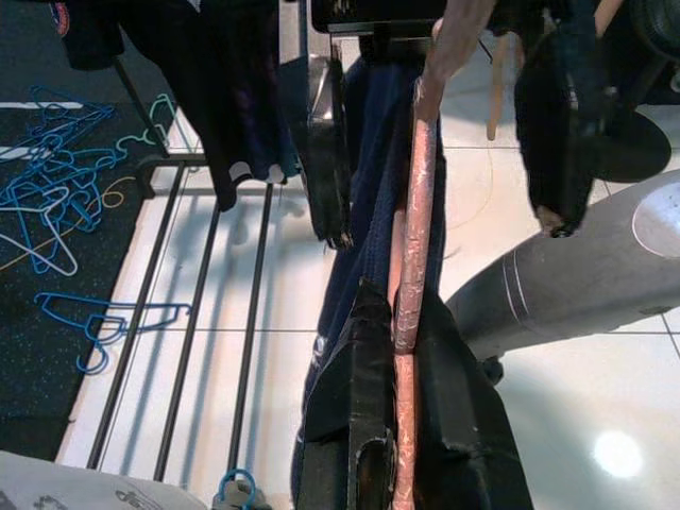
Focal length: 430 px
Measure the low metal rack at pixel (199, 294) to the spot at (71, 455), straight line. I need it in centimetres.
Somewhere around 36.0 cm.
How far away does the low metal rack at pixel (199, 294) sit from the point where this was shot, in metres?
That's 0.930 m.
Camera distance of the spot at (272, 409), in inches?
I'd estimate 31.9 in.
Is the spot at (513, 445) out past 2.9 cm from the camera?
Yes
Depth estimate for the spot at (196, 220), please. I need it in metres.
I'd estimate 1.050 m.
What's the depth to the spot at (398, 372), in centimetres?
About 7.2 cm from the camera.
